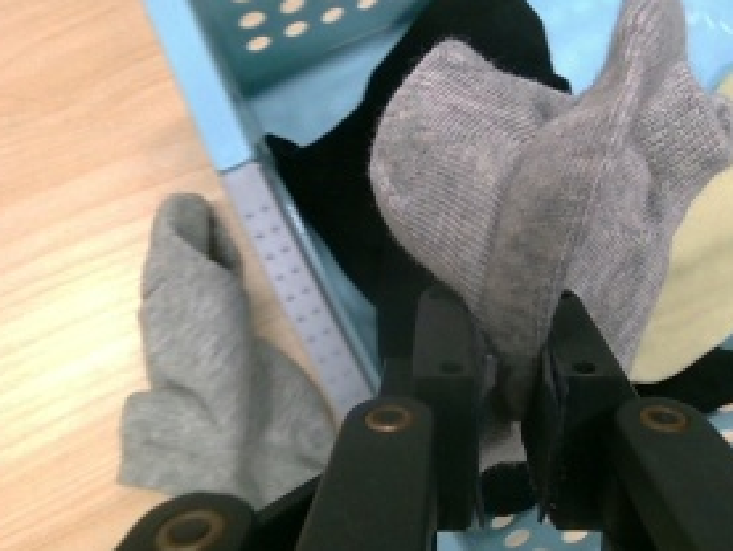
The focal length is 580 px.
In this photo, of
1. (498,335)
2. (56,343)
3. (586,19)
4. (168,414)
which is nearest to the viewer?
(498,335)

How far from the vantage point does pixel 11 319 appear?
227 mm

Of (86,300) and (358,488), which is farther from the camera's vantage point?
(86,300)

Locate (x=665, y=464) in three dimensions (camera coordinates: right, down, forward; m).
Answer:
(0.032, 0.021, 0.058)

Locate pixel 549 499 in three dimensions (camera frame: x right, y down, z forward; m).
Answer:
(0.026, 0.032, 0.078)

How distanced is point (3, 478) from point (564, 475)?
22.0cm

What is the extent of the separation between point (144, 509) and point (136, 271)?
0.296ft

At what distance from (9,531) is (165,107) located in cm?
16.7

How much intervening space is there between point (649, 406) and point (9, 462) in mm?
232

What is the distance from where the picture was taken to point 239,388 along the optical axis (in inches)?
7.71

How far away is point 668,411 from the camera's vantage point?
0.223ft

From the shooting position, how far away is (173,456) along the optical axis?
20.7cm

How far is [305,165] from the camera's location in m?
0.197

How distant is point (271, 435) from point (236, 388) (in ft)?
0.112

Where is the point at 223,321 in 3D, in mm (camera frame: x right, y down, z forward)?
(-46, 15, 194)

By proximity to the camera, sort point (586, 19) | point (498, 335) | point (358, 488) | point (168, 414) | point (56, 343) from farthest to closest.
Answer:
1. point (586, 19)
2. point (56, 343)
3. point (168, 414)
4. point (498, 335)
5. point (358, 488)

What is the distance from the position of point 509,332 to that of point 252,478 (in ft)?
0.500

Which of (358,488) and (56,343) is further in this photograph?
(56,343)

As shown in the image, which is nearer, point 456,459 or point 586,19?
point 456,459

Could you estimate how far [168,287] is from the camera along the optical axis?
197 millimetres

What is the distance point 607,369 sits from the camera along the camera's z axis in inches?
2.94

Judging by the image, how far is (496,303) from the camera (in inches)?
3.68

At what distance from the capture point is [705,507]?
52mm
